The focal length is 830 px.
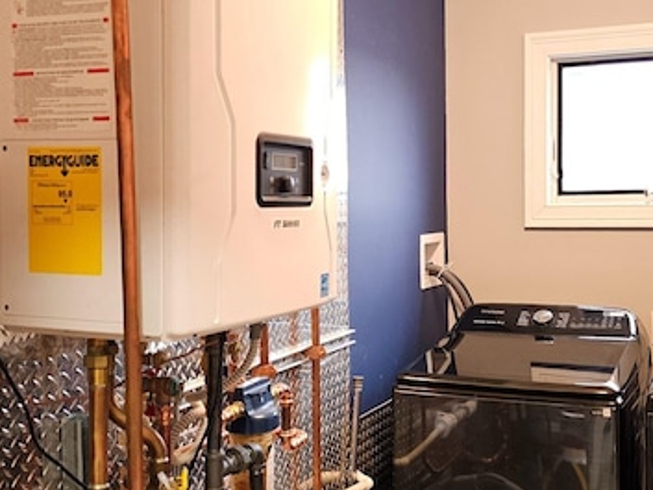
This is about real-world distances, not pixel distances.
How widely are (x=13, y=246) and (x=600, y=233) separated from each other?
196cm

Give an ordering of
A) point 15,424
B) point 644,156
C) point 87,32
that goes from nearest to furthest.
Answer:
point 87,32, point 15,424, point 644,156

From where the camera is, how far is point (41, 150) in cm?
107

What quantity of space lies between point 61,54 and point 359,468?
144 cm

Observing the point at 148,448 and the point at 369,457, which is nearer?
the point at 148,448

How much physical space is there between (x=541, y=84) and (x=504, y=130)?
0.19 m

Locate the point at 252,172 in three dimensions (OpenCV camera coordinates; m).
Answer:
(-0.09, -0.09, 1.10)

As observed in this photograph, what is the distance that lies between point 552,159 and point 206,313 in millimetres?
1897

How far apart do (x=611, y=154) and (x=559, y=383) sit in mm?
1044

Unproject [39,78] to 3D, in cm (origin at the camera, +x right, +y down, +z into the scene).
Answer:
(-35, -21, 107)

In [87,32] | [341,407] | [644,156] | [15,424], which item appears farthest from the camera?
[644,156]

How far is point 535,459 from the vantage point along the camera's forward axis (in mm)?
1942

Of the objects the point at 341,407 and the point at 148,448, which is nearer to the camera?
the point at 148,448

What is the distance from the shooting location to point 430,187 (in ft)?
8.74

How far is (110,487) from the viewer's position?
1234mm

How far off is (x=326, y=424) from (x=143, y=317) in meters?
1.02

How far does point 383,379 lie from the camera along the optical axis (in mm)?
2307

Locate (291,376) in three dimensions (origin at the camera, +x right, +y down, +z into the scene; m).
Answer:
(-0.07, 0.28, 1.80)

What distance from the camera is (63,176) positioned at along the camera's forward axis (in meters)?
1.06

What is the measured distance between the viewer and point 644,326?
253cm

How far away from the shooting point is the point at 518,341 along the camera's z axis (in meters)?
2.35

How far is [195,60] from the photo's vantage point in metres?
1.01

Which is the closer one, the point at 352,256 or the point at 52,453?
the point at 52,453
